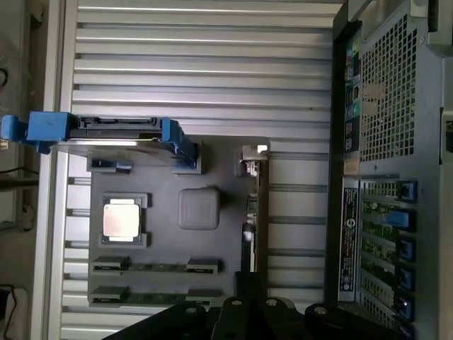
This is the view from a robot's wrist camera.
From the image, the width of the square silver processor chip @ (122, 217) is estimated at 4.2 cm.
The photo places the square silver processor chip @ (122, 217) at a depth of 32.3 cm.
